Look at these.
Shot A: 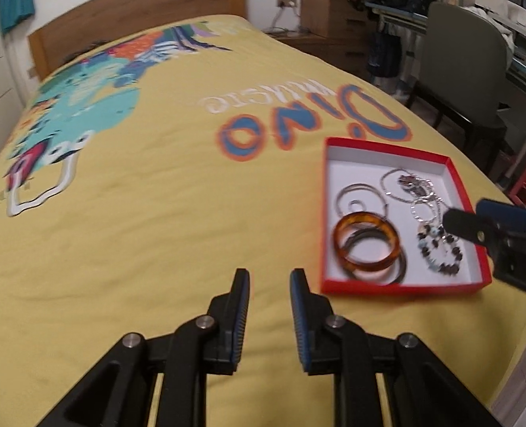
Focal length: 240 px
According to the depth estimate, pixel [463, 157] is thirty-six centimetres from the camera.
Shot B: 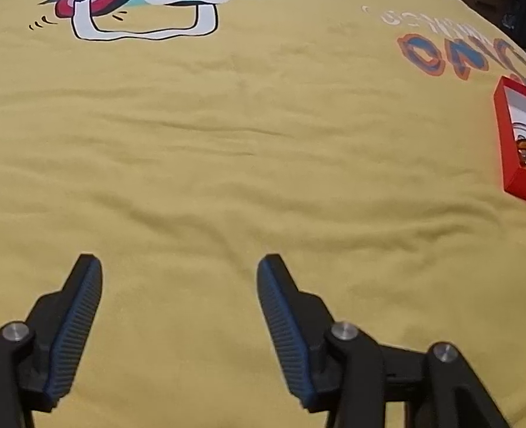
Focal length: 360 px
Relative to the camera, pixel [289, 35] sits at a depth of forty-eight centimetres.
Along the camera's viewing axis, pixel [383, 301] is twenty-six centimetres out.
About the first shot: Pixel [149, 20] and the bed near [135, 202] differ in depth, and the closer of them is the bed near [135, 202].
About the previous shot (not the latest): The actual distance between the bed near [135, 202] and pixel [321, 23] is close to one hundred seventy-two centimetres.
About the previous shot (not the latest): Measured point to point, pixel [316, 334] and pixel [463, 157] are fifty-one centimetres apart.
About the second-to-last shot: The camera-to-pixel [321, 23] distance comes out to one hundred twenty-seven centimetres.
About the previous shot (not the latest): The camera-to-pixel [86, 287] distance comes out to twenty-three centimetres.
